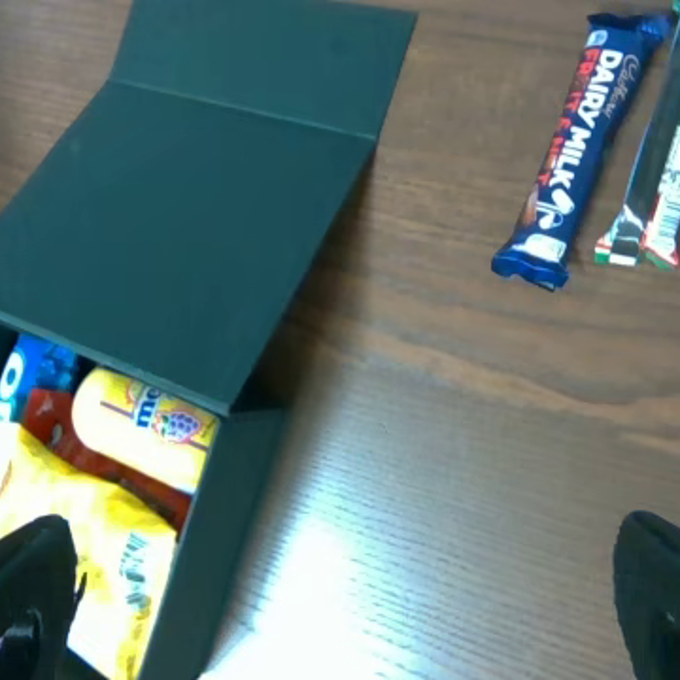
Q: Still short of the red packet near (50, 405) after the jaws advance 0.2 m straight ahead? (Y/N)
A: Y
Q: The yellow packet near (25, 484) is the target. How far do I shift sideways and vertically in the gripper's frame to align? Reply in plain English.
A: The in-plane displacement from the gripper axis to the yellow packet near (25, 484) amounts to 0.18 m left and 0.15 m down.
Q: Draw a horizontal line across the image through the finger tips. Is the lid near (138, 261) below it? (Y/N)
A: N.
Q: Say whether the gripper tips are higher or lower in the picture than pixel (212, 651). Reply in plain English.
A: The gripper tips are higher in the picture.
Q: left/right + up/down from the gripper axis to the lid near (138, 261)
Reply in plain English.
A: To line the gripper up with the lid near (138, 261) in its own frame, it should move 0.11 m left and 0.03 m down.
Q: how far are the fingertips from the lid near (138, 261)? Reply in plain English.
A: The Euclidean distance from the gripper fingertips to the lid is 0.28 m.
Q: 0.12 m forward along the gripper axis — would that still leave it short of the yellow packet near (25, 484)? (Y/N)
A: Y
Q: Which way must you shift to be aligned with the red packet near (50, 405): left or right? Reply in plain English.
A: To grasp the red packet near (50, 405), the jaws have to slide left.
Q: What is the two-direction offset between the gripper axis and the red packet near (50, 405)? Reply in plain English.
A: The in-plane displacement from the gripper axis to the red packet near (50, 405) amounts to 0.18 m left and 0.13 m down.
